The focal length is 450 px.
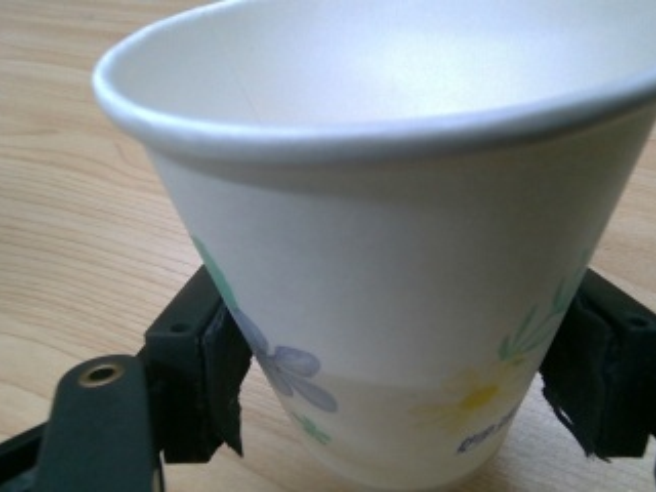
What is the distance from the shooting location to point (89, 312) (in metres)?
0.170

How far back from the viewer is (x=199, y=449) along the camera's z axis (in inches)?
2.88

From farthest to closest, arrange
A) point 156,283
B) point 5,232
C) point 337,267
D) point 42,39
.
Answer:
point 42,39
point 5,232
point 156,283
point 337,267

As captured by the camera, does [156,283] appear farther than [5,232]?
No

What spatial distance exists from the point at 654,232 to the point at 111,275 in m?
0.205

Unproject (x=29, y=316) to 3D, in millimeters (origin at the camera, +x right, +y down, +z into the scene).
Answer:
(-113, 27, 174)

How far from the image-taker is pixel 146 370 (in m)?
0.069

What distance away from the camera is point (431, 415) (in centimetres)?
6.6

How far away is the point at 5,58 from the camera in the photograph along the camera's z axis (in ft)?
1.052

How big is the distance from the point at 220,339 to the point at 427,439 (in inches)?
1.48

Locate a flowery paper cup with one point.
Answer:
[408,224]

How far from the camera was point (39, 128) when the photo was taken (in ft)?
0.841

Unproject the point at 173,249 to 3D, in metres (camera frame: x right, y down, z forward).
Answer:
(-0.062, 0.001, 0.184)

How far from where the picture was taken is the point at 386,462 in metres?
0.079

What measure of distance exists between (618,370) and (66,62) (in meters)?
0.351

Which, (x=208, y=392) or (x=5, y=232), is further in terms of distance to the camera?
(x=5, y=232)

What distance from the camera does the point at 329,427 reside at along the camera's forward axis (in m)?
0.075

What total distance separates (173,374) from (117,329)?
108 mm
